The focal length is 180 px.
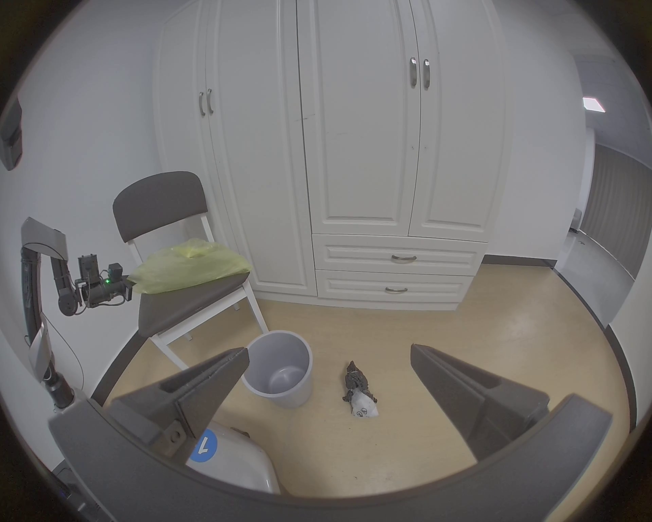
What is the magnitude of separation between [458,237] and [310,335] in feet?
2.646

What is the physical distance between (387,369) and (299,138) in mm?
955

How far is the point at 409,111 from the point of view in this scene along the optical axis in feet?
1.418

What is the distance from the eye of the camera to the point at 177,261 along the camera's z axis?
0.545 m

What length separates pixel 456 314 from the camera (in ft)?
2.765

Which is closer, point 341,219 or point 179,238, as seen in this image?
point 341,219

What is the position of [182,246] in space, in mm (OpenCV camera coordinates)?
(-564, -58, 571)

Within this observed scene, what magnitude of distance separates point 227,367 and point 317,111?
27.07 inches

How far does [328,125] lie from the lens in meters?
0.502

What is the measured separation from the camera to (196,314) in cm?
44.0

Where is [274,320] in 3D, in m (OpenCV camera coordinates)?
(-0.276, 0.318, 0.908)

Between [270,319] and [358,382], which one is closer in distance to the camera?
[358,382]

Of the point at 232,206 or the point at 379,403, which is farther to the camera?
the point at 232,206

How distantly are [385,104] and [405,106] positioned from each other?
67mm

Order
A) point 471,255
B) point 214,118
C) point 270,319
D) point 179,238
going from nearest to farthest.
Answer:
point 214,118 < point 471,255 < point 270,319 < point 179,238

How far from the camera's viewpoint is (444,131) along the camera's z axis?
440 mm

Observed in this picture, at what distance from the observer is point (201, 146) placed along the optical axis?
1.904 ft

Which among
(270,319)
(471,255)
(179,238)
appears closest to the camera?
(471,255)

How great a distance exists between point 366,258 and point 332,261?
15.4cm

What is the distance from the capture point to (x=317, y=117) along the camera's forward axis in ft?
1.611

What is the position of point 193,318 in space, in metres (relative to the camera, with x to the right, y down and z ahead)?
(-0.394, 0.169, 0.433)

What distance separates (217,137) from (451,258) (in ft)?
3.705

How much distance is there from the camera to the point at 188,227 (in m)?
0.821
